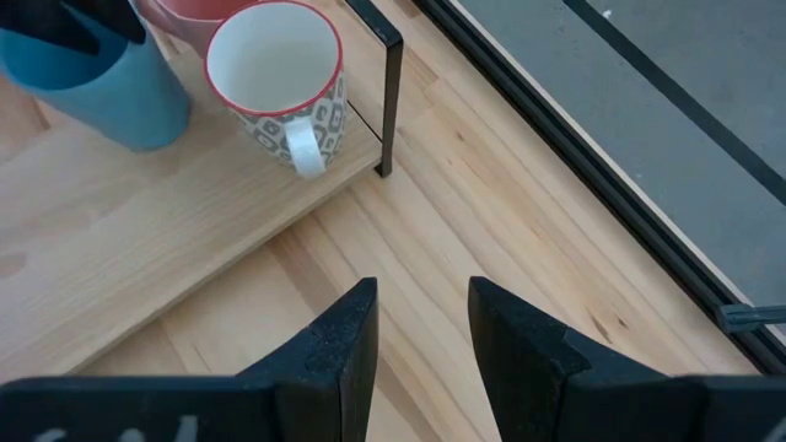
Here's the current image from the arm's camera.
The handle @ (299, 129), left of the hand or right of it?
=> left
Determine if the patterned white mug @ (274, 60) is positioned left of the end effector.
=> yes
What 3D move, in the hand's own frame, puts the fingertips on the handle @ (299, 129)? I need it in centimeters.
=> left 6.6cm, up 2.5cm, forward 14.7cm
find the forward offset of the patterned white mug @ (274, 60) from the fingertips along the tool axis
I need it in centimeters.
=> approx. 19.9cm
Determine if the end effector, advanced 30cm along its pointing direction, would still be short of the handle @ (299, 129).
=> no
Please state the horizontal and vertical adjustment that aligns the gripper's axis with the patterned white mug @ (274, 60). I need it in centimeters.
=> left 9.1cm, up 6.5cm
